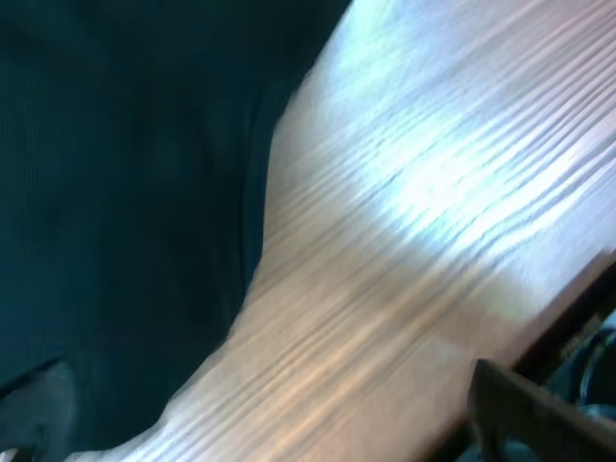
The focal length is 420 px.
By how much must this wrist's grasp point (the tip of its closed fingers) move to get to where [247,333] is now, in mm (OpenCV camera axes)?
(-24, 20, 124)

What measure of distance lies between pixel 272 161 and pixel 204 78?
0.050 meters

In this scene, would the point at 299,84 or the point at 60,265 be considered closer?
the point at 60,265

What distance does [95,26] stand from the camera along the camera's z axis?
0.530 feet

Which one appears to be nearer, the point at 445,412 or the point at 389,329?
the point at 389,329

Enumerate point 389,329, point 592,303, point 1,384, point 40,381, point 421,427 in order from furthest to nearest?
point 592,303 → point 421,427 → point 389,329 → point 1,384 → point 40,381

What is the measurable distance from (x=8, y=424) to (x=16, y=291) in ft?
0.394

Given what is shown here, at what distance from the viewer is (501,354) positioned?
0.321m

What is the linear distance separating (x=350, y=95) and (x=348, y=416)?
0.192 meters

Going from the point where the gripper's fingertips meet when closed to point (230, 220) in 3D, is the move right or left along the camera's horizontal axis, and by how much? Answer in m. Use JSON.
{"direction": "left", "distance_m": 0.030}

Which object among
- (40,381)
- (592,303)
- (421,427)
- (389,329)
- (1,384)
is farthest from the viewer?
(592,303)

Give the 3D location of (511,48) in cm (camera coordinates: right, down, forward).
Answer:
(12.6, -11.4, 26.8)

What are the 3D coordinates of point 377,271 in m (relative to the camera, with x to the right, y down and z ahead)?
(0.041, 0.024, 0.252)

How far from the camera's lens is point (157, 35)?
173mm

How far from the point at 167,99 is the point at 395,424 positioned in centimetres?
24.7

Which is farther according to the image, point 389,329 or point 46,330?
point 389,329

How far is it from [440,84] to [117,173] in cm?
18.5

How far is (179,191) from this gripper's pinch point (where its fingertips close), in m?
0.118

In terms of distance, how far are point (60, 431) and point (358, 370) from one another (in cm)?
19.8

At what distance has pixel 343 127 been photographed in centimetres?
22.3

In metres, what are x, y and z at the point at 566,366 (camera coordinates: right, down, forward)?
(0.187, 0.099, 0.316)

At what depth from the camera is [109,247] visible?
0.178 meters

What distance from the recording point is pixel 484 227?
287 mm

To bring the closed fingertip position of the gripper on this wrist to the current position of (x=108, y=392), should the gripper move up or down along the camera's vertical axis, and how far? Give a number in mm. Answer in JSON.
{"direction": "down", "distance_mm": 42}

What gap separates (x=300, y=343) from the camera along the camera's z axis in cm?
23.6

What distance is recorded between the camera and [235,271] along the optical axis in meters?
0.209

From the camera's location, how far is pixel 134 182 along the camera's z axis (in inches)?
7.04
